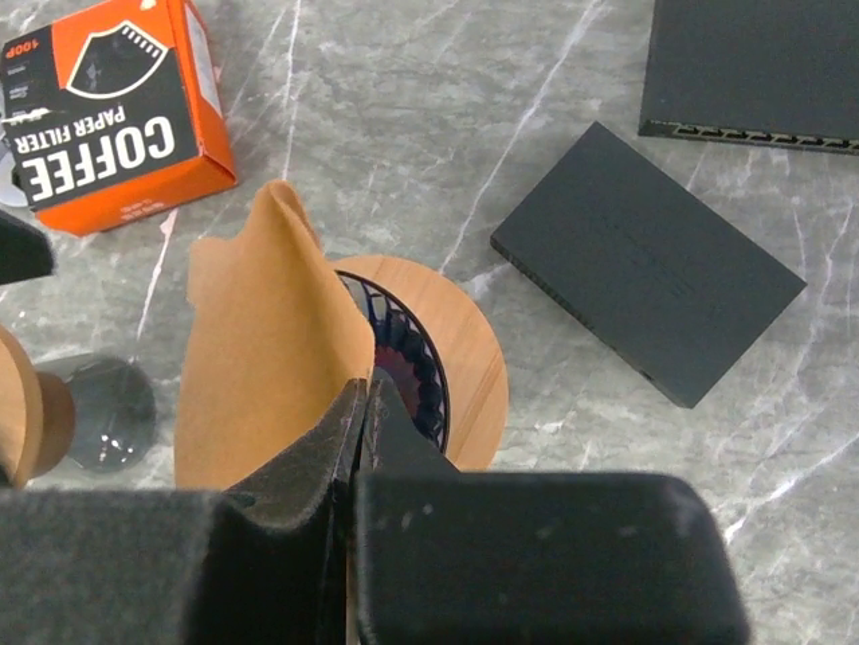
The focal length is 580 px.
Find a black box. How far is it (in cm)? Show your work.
Position in the image: (654, 272)
Opposite edges: (546, 177), (746, 348)
Apparent size = √((746 - 546)² + (348 - 177)²) = 263 px
Actual size ≈ 15.6 cm
Distance from the camera = focal length × actual size / apparent size = 580 × 15.6 / 263 = 34.4 cm
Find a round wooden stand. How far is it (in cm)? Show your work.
Position in the image: (448, 315)
Opposite edges: (389, 257), (499, 442)
Apparent size = √((499 - 389)² + (442 - 257)²) = 215 px
Actual size ≈ 9.2 cm
Distance from the camera = focal length × actual size / apparent size = 580 × 9.2 / 215 = 24.8 cm
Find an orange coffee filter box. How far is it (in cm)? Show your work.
Position in the image: (113, 120)
Opposite edges: (10, 139), (215, 86)
Apparent size = √((215 - 10)² + (139 - 86)²) = 212 px
Actual size ≈ 14.3 cm
Distance from the camera = focal length × actual size / apparent size = 580 × 14.3 / 212 = 39.1 cm
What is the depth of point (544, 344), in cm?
38.2
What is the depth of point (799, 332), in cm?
35.8
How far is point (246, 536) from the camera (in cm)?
4.0
